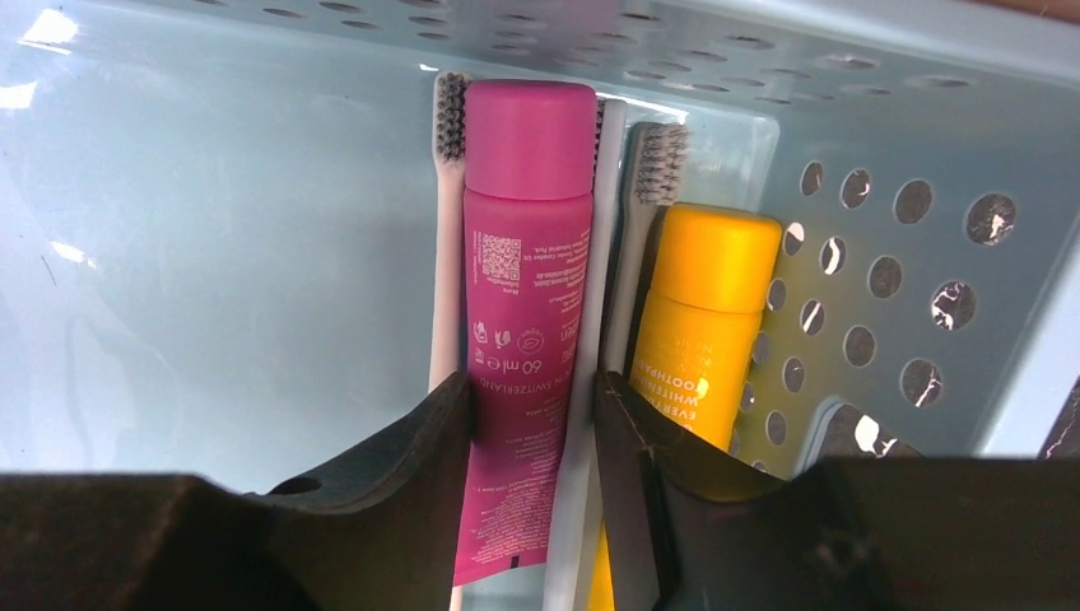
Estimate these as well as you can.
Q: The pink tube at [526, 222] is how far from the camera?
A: The depth is 115 millimeters.
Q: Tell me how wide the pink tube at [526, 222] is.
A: 25 millimeters or so.
